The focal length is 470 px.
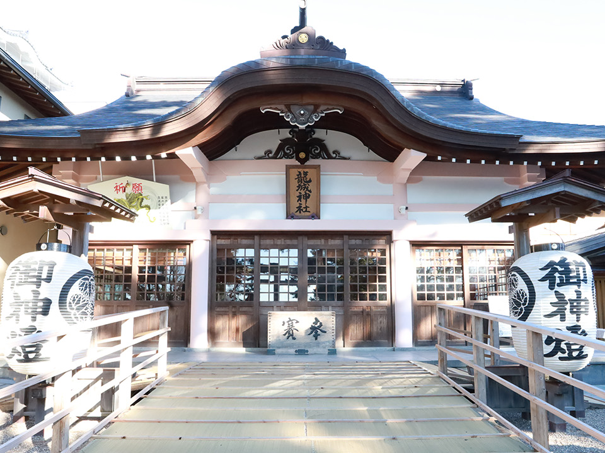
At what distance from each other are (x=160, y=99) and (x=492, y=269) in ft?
26.2

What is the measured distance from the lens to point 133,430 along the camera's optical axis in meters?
3.98

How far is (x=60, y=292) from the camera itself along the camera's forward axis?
475 cm

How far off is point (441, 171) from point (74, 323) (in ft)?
21.1

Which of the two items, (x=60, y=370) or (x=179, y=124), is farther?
(x=179, y=124)

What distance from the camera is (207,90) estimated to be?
23.2 ft

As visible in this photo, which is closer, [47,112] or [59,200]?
[59,200]

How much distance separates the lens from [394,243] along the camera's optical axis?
8450 mm

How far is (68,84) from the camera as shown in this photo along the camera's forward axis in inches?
1169

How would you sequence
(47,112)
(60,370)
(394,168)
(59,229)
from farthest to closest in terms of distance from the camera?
1. (47,112)
2. (394,168)
3. (59,229)
4. (60,370)

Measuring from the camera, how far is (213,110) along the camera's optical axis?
280 inches

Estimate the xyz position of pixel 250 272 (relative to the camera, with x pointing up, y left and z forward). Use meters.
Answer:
(-0.84, 0.94, 8.55)

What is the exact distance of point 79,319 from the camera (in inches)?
192

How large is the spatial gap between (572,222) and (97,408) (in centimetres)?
586

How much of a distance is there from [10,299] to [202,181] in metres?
4.18

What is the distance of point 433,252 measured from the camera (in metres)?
8.66

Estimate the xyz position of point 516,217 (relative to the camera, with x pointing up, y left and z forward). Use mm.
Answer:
(108, -2499, 5447)

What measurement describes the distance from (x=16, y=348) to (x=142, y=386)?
4.62ft

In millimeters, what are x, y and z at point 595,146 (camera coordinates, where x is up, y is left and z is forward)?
(1227, -4503, 7149)

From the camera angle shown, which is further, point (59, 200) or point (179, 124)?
point (179, 124)

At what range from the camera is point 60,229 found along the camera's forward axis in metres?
5.71

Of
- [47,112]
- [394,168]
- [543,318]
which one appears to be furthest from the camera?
[47,112]

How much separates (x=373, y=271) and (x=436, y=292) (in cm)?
122
